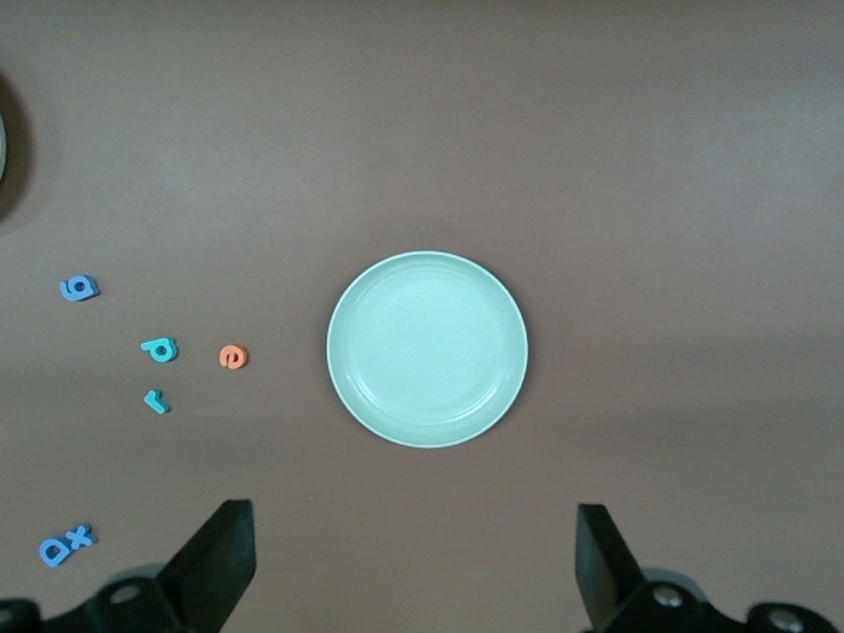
1. How far is the green plate @ (426, 334) from my fingertips?
Looks like 0.399 meters.
